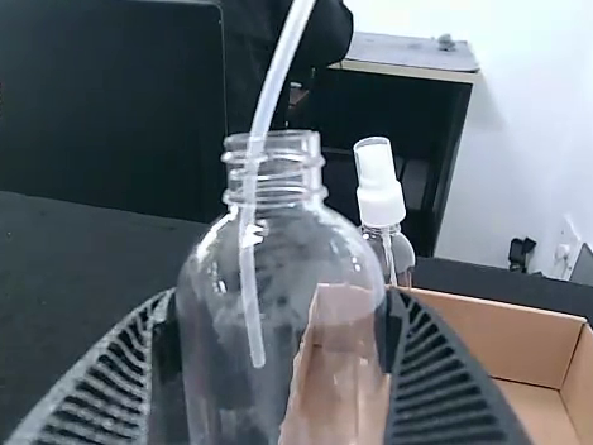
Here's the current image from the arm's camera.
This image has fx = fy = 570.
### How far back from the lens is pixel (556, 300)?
around 44.9 cm

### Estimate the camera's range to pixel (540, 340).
around 34.4 cm

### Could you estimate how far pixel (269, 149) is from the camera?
around 11.9 cm

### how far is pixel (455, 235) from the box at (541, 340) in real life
around 155.0 cm

